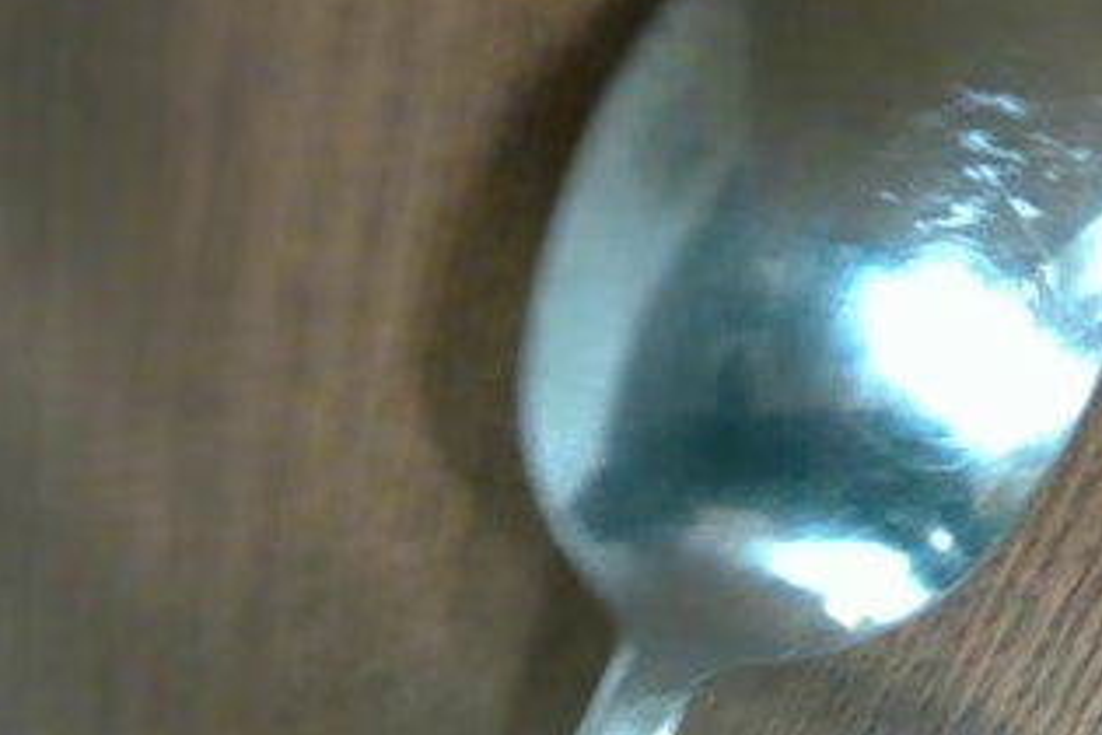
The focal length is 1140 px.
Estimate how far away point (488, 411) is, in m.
0.105
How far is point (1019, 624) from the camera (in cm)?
10.6
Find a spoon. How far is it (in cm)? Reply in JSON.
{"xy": [837, 271], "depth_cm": 8.2}
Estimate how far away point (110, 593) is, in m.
0.120
